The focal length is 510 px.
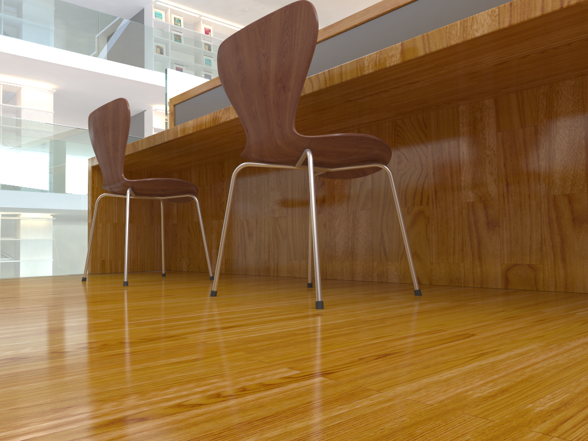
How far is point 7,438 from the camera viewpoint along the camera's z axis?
364 millimetres

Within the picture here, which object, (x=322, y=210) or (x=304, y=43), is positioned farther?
(x=322, y=210)

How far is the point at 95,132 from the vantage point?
2.05 meters

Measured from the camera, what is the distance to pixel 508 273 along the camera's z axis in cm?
145

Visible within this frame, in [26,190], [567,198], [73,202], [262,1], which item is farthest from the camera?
[262,1]

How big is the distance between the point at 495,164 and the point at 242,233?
127cm

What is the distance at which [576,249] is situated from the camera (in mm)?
1319

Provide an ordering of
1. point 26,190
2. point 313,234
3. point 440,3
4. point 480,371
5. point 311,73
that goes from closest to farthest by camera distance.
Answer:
point 480,371
point 313,234
point 440,3
point 311,73
point 26,190

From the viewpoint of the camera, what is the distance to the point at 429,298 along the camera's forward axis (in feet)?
4.04

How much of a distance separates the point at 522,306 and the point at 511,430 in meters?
0.77

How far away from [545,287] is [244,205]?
4.57 ft

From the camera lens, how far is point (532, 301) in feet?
3.74

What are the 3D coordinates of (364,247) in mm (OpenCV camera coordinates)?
(255, 99, 1849)

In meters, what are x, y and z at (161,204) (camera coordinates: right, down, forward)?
(-0.59, -0.07, 2.28)

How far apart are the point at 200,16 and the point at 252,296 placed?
9.95 meters

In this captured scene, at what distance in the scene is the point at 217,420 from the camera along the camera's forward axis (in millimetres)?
397

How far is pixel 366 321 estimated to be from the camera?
0.89 meters

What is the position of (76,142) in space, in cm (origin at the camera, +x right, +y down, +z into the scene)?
(-113, -41, 266)

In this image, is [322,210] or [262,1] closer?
[322,210]

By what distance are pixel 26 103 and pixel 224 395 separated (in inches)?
349

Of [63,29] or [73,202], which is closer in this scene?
[73,202]

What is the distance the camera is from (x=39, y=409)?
43cm

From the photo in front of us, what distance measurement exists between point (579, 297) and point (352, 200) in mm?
864
